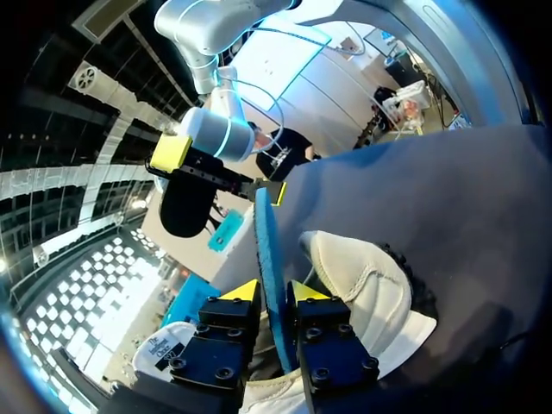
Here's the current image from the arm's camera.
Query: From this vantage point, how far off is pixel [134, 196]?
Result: 5.19 m
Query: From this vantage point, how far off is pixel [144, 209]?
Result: 5.35 m
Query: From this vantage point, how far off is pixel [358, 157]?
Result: 0.38 m
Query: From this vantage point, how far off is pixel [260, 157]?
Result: 1.62 m
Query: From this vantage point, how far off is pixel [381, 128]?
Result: 1.90 m
